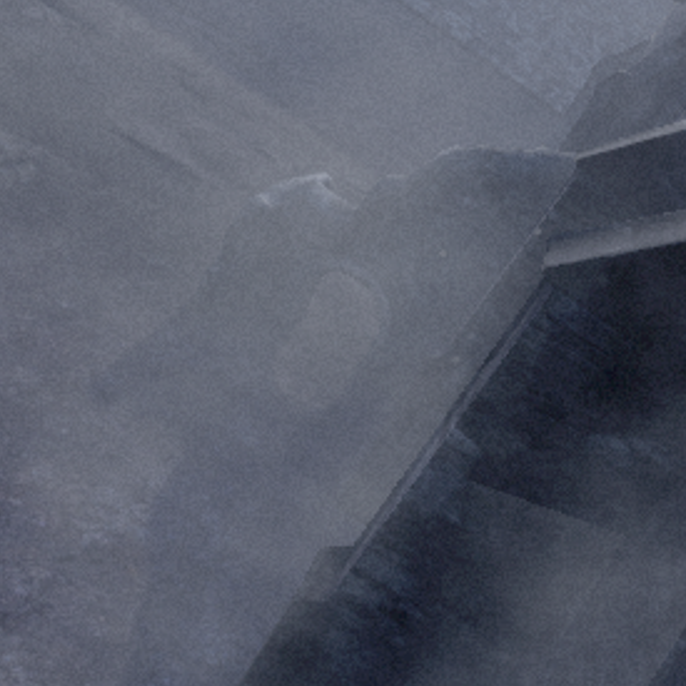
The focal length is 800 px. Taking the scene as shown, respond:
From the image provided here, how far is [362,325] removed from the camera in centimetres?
1433

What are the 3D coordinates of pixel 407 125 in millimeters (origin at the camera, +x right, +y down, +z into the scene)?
(2490, -7519, 30241)

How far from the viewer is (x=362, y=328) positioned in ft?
46.7

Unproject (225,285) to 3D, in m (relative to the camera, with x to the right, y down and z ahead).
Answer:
(-1.61, -0.72, 11.92)

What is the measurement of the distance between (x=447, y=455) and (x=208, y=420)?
6.15m

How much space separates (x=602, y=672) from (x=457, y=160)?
9.01 meters

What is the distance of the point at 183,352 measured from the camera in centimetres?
1082

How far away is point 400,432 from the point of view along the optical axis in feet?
29.6

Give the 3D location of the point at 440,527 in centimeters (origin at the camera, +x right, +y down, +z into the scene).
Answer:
(54, 102, 426)

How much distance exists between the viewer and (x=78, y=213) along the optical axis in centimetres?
1257

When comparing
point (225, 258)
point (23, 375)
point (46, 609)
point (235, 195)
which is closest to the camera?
point (46, 609)

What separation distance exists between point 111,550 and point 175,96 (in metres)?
13.9

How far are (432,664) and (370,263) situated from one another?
814 centimetres

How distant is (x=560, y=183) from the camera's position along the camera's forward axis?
11.0 m

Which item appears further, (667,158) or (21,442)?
(21,442)

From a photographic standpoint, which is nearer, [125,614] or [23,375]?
[125,614]

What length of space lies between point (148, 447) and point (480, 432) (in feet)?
18.7

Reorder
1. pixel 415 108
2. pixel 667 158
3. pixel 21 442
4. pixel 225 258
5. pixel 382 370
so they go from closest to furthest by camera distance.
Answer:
pixel 667 158 < pixel 21 442 < pixel 225 258 < pixel 382 370 < pixel 415 108

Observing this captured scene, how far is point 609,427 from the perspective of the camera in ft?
12.4

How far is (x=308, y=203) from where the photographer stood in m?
12.2

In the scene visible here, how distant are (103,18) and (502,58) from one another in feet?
56.9

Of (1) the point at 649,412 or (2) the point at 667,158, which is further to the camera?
(2) the point at 667,158

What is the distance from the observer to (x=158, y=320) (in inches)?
440
